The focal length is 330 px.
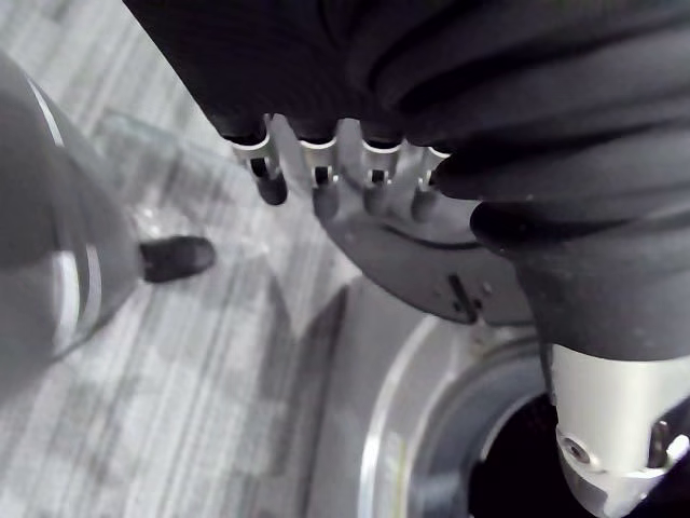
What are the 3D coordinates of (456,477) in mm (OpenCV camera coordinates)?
(102, 208, 326)

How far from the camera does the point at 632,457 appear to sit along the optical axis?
0.086 m

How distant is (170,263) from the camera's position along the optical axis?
1.736ft

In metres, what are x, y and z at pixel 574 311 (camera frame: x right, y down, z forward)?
(0.045, 0.009, 0.067)

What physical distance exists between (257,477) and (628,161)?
632 millimetres

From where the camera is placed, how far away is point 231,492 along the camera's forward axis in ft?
1.681

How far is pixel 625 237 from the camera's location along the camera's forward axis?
52 mm

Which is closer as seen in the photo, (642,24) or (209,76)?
(642,24)

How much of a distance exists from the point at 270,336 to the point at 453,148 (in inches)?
22.14

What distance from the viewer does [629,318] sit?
0.062 metres

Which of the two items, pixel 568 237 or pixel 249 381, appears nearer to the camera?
pixel 568 237

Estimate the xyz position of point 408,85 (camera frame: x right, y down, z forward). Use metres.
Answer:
(0.009, -0.032, 0.057)

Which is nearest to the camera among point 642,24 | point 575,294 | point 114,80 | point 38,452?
point 642,24

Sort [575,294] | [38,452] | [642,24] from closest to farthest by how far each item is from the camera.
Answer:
[642,24]
[575,294]
[38,452]

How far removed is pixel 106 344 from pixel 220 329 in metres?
0.155

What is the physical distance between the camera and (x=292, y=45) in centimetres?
6.4

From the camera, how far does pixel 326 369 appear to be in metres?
0.603

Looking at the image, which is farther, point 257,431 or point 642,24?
point 257,431

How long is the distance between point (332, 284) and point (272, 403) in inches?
9.41

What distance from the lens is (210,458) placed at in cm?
50.9

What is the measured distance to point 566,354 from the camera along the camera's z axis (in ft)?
0.254

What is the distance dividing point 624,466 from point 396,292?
242mm

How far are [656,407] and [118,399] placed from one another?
59.3cm
